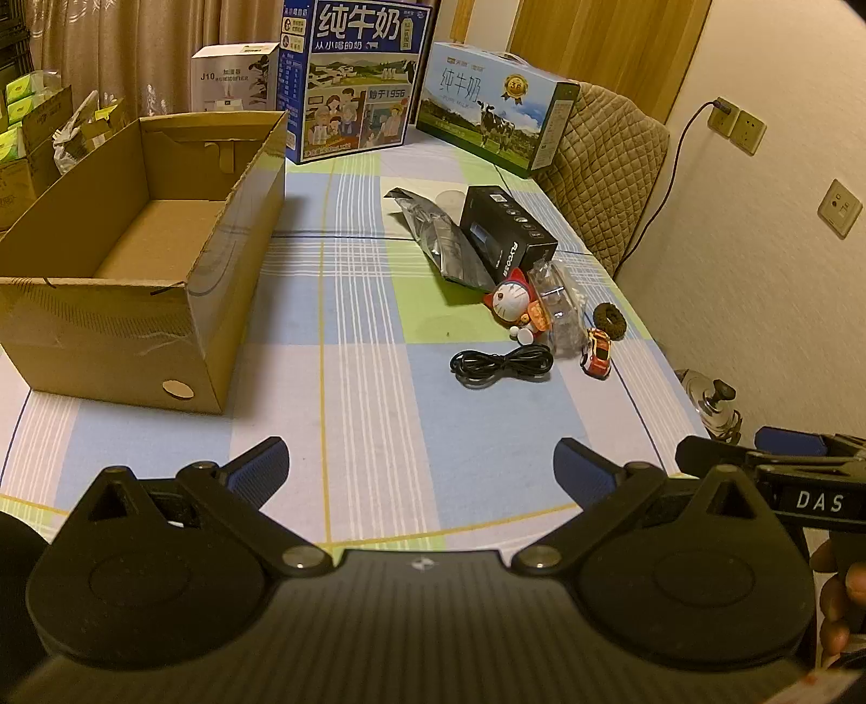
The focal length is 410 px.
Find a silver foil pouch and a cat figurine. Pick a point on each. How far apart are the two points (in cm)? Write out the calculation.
Silver foil pouch: pixel (444, 239), depth ≈ 41.4 cm
Cat figurine: pixel (511, 306), depth ≈ 38.7 cm
Offset in the image plane ≈ 9.7 cm
Depth offset = 41.4 - 38.7 = 2.7 cm
Total distance = √(offset in the image plane² + depth offset²) = √(9.7² + 2.7²) = 10.1 cm
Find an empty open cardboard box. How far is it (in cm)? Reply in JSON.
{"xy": [135, 260], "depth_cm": 37.1}
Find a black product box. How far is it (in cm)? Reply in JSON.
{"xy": [506, 232], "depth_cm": 41.2}
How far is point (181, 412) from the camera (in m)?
0.272
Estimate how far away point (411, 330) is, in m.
0.384
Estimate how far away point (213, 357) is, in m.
0.250
